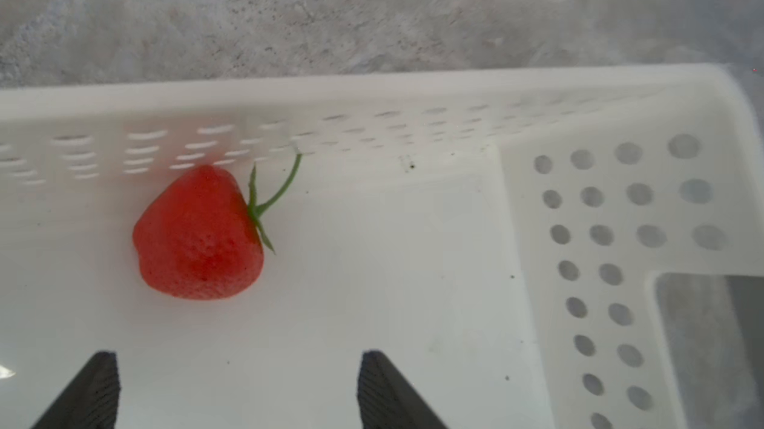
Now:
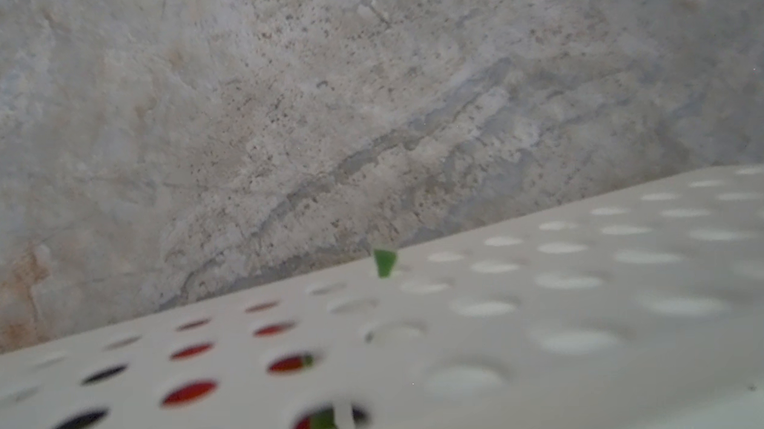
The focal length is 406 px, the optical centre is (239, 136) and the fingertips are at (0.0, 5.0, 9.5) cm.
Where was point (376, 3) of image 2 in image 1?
[306, 5]
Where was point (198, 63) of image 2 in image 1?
[188, 19]
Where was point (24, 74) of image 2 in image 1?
[66, 3]
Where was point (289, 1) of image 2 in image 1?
out of view
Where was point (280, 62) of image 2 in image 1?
[242, 30]
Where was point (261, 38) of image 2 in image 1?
[231, 12]
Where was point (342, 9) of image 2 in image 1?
[285, 4]
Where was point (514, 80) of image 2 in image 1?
[386, 69]
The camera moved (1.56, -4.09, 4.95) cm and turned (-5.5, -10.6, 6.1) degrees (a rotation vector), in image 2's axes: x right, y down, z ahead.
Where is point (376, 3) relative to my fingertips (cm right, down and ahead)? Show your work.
In image 1: (306, 5)
Lens distortion: small
Corrected for the turn = (306, 5) rotated by (5.5, 10.6, -6.1) degrees = (373, -58)
Shift in y = -58 − 3 = -61 px
Pixels from centre = -58 − 136 = -194 px
Depth = (focal length × move down − pixels from centre × move ahead) ÷ shift = (406 × (-4.09) − (-194) × 4.95) ÷ (-61) = (-1660.54 − (-960.3)) ÷ (-61) = -700.24 ÷ (-61) = 11.5 cm
Right of the camera ≈ 3.9 cm
Down from the camera ≈ -3.6 cm
From the fingertips = (right, down, depth) − fingertips = (3.9, -3.6, 11.5) − (0.0, 5.0, 9.5) = (3.9, -8.6, 2.0) cm
Between the fingers? no
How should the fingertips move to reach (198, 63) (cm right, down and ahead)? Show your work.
In image 1: (188, 19)
Lens distortion: small
Corrected for the turn = (188, 19) rotated by (5.5, 10.6, -6.1) degrees = (248, -21)
Shift in y = -21 − 63 = -84 px
Pixels from centre = -21 − 136 = -157 px
Depth = (focal length × move down − pixels from centre × move ahead) ÷ shift = (406 × (-4.09) − (-157) × 4.95) ÷ (-84) = (-1660.54 − (-777.15)) ÷ (-84) = -883.39 ÷ (-84) = 10.5 cm
Right of the camera = (x − centre x) × depth ÷ focal length = (198 − 239) × 10.5 ÷ 406 = -1.1 cm
Down from the camera = (y − centre y) × depth ÷ focal length = (63 − 136) × 10.5 ÷ 406 = -1.9 cm
From the fingertips = (right, down, depth) − fingertips = (-1.1, -1.9, 10.5) − (0.0, 5.0, 9.5) = (-1.1, -6.9, 1.0) cm
Between the fingers? no
